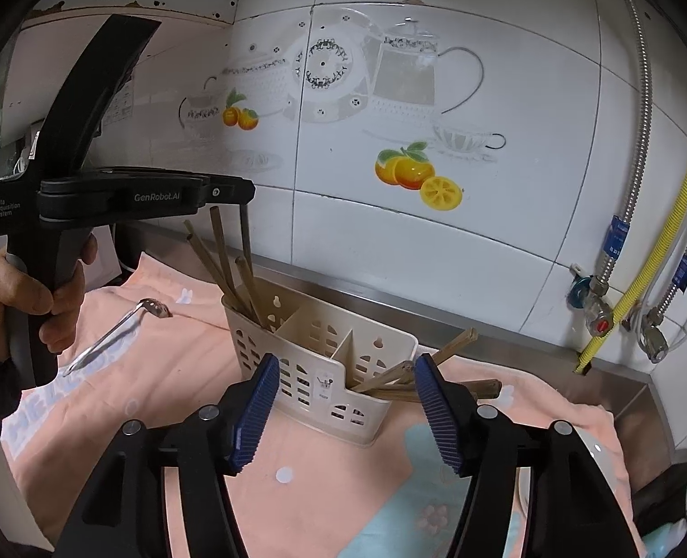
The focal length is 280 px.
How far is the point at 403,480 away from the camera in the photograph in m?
0.25

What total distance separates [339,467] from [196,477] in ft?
0.88

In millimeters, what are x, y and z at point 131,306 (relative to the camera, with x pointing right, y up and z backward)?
(-377, -44, -387)

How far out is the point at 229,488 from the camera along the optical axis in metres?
0.22

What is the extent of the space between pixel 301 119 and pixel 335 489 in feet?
1.37

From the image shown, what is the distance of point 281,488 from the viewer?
0.750 ft

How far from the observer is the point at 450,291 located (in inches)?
12.80

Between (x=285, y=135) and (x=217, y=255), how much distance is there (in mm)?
213

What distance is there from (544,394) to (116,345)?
66.6 centimetres

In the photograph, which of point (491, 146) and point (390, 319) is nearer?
point (491, 146)

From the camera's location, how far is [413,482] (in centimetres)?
24.7

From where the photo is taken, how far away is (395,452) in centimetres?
28.1

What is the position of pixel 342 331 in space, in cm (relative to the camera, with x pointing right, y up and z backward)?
(-0.1, -5.5, -28.8)

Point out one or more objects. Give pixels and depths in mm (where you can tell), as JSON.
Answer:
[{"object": "metal spoon", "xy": [155, 307], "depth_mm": 395}, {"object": "yellow hose", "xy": [617, 307]}, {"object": "cloth", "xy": [165, 365], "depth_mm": 334}, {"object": "cream slotted utensil basket", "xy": [319, 343], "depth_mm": 312}]

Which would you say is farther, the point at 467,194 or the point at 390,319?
the point at 390,319

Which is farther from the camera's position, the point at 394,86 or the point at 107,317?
the point at 107,317

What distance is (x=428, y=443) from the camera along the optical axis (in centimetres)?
29.2

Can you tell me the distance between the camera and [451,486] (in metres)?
0.24
